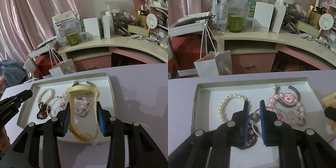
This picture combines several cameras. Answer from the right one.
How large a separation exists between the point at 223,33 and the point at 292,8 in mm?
661

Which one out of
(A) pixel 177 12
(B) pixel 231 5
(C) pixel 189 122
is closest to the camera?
(C) pixel 189 122

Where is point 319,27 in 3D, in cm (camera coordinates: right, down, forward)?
(62.9, -52.0, 71.7)

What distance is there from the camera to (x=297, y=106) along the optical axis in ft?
0.765

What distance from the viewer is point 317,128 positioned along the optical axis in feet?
0.638

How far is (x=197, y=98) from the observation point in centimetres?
19.4

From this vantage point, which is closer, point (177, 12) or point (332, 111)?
point (332, 111)

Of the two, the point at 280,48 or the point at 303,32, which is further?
the point at 303,32

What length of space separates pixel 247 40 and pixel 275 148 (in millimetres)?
614

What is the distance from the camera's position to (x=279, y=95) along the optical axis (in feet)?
0.765

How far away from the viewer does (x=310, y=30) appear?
0.697 meters

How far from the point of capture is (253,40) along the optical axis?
0.643 meters

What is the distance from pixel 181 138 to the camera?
14.7 cm

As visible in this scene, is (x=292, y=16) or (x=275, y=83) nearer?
(x=275, y=83)

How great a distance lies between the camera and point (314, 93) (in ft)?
0.833

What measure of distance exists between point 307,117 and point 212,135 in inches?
8.74

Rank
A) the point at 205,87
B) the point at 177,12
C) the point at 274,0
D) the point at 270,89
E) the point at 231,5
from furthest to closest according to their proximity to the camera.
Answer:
the point at 274,0 > the point at 177,12 > the point at 231,5 > the point at 270,89 > the point at 205,87

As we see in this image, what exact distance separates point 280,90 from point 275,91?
0.016 meters

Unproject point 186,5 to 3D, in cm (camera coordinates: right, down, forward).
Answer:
(-50.3, -57.4, 50.0)

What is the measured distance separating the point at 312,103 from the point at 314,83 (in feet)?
0.302

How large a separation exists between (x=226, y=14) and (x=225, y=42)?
0.172m

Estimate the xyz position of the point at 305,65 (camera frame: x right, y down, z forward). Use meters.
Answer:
(0.475, -0.164, 0.829)

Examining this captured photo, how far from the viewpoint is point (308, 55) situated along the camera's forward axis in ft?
1.949
